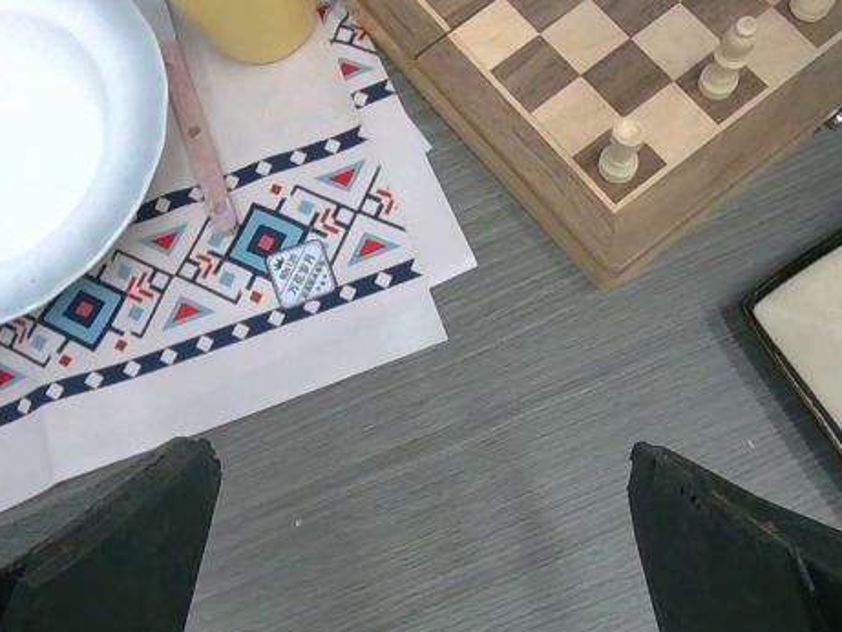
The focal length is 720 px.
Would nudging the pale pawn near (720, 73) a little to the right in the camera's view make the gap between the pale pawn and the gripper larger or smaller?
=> larger
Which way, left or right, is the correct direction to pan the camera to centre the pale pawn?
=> right
